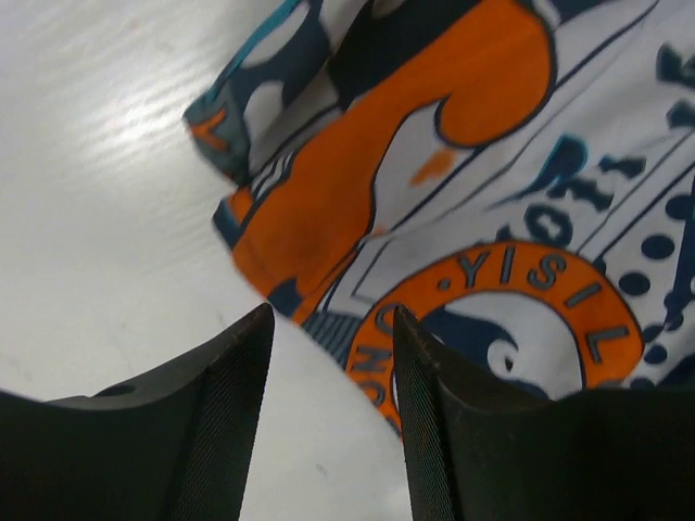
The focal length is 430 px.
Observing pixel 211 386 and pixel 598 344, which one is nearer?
pixel 211 386

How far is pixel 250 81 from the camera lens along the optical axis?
0.139 m

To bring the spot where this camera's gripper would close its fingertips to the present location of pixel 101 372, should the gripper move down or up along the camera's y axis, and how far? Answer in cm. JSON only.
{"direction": "down", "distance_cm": 4.2}

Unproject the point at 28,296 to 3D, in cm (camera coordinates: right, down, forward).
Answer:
(-14.9, 1.6, 19.3)

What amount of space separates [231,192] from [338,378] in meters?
0.123

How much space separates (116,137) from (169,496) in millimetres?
144

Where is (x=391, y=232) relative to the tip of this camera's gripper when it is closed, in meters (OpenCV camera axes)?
(0.025, -0.030, 0.042)

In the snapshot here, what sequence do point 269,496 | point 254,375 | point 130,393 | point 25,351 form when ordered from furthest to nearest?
1. point 269,496
2. point 25,351
3. point 254,375
4. point 130,393

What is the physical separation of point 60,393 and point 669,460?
0.269 m

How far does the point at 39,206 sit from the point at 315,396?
16.6cm

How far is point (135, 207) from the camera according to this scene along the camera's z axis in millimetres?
179

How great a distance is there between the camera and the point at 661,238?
186mm

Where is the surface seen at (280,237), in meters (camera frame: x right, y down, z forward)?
(-0.029, -0.011, 0.182)

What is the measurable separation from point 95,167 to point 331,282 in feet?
0.364

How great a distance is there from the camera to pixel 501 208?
185mm

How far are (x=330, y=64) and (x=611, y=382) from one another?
0.205 metres

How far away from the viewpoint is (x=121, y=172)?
171 mm

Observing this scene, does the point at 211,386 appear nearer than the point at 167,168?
Yes

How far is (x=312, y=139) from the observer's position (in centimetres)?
16.3

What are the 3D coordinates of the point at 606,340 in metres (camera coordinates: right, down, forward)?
(0.129, 0.039, 0.210)

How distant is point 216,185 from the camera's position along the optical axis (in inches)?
7.01

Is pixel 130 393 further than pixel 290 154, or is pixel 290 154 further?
pixel 290 154

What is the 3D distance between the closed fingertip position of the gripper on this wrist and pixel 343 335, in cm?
7.4

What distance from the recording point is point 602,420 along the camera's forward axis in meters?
0.033

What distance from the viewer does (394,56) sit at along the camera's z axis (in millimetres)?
147

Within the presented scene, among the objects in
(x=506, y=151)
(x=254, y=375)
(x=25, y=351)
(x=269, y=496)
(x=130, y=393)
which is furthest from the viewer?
(x=269, y=496)

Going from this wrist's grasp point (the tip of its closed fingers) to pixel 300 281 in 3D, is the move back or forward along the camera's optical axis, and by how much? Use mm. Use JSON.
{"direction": "forward", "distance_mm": 48}
